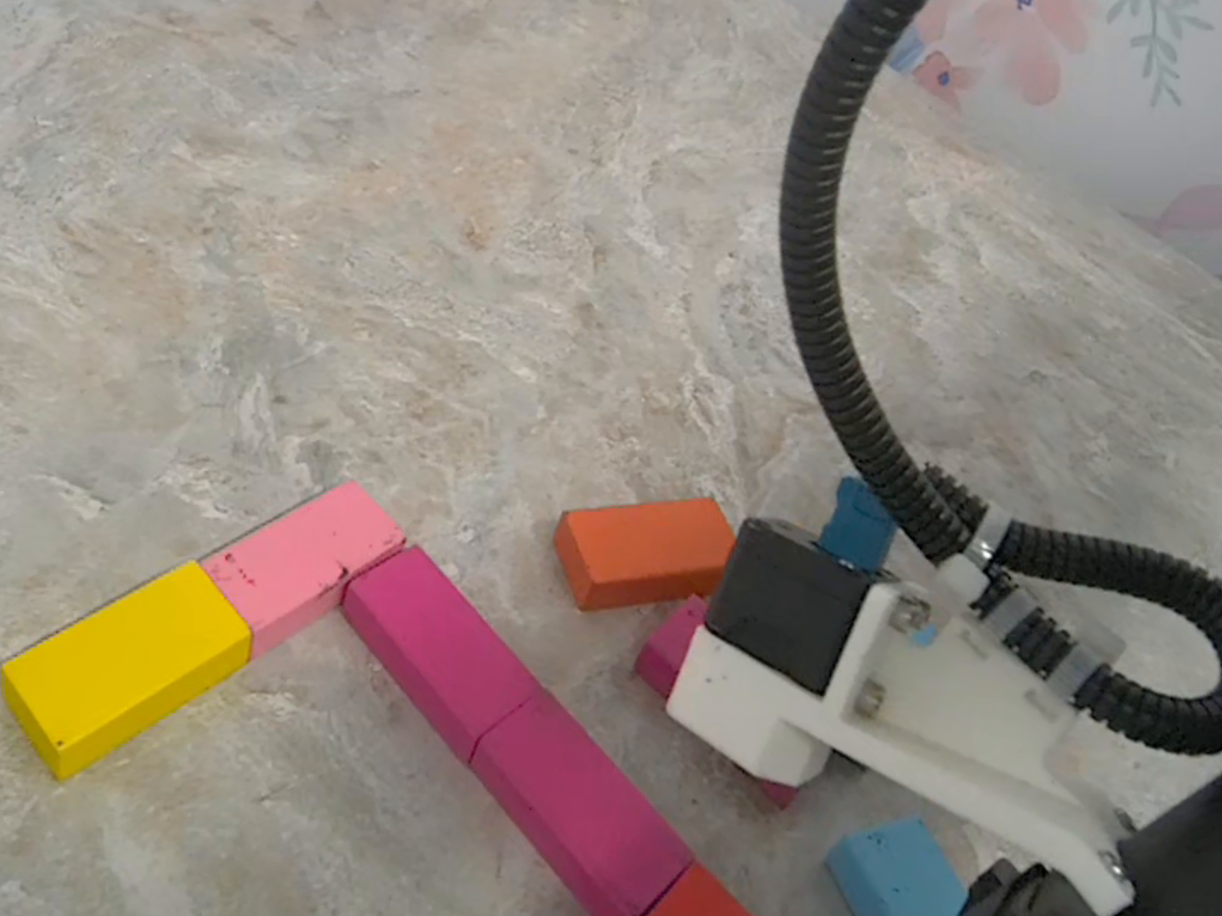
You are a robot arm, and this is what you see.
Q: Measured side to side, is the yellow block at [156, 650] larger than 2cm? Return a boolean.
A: true
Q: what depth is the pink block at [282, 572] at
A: It's 33.6cm away.
